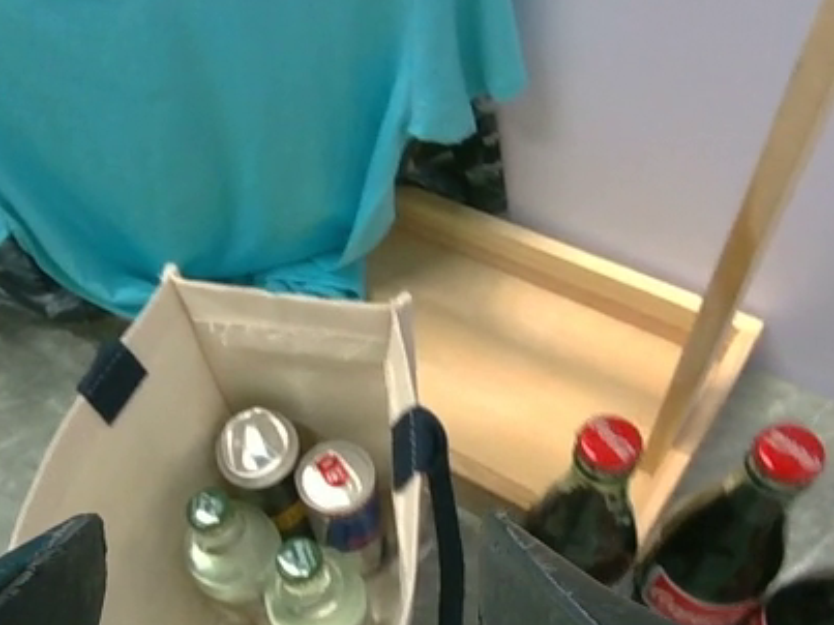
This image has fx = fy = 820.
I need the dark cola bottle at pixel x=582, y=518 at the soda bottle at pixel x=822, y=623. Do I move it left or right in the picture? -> right
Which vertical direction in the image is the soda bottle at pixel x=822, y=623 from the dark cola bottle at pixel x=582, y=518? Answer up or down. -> down
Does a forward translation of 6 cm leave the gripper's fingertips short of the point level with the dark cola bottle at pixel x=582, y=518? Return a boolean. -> True
